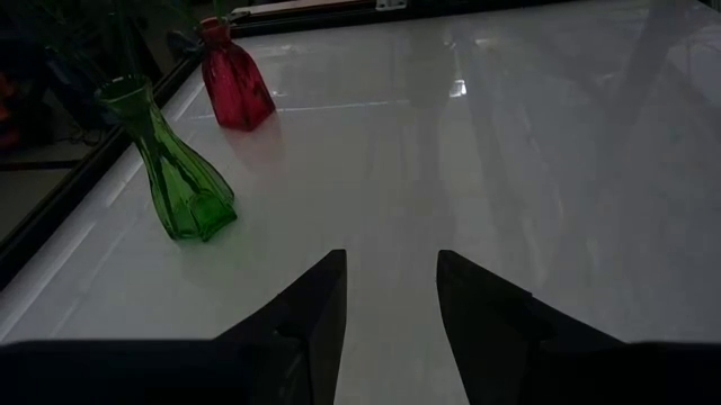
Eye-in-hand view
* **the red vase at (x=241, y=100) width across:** 57 mm
